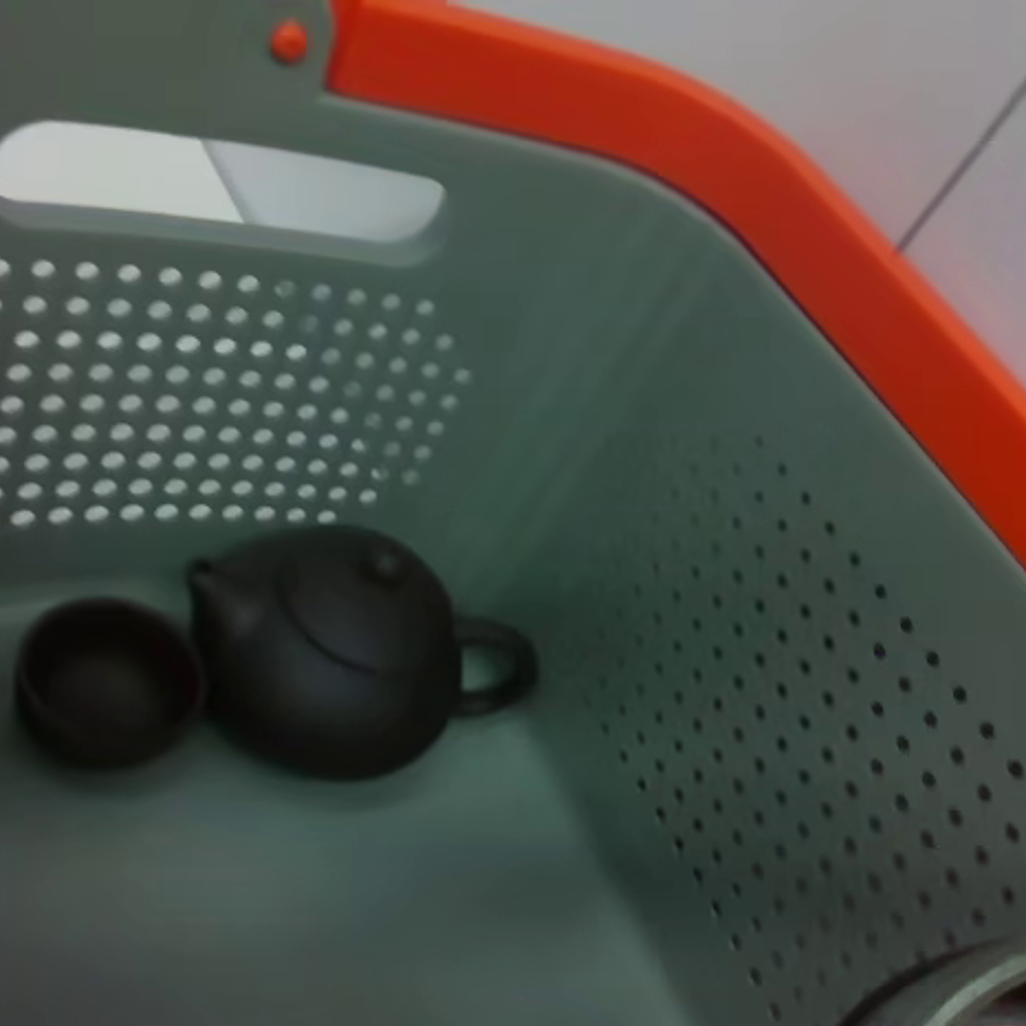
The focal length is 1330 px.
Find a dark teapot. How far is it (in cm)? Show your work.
Pixel: (331, 637)
Edge pixels: (335, 526), (394, 768)
Apparent size = √((394 − 335)² + (768 − 526)²) = 249 px
True size ≈ 7.0 cm
Distance from the camera = focal length × true size / apparent size = 1330 × 7.0 / 249 = 37.4 cm
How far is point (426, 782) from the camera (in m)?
0.39
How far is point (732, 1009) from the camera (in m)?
0.36
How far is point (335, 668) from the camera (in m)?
0.35
